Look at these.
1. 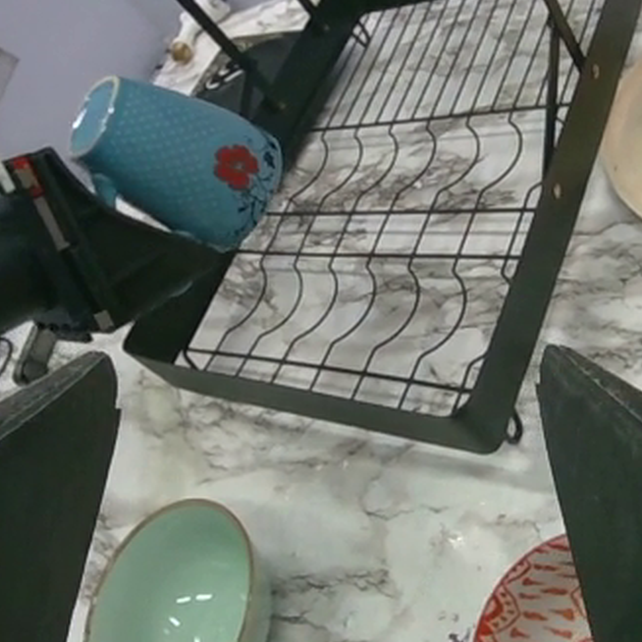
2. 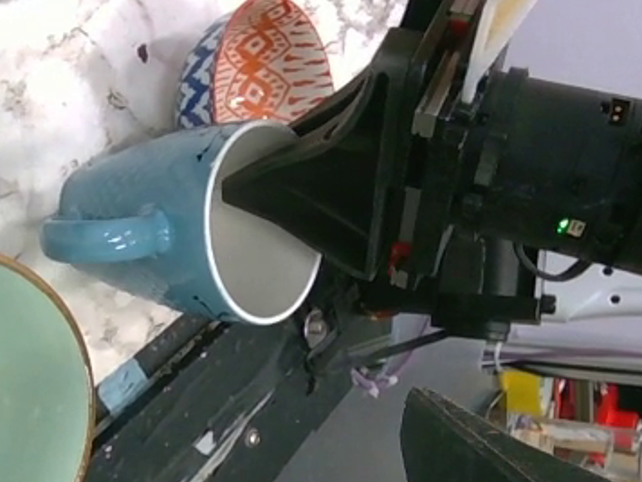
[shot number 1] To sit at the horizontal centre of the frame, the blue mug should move right.
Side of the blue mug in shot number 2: left.
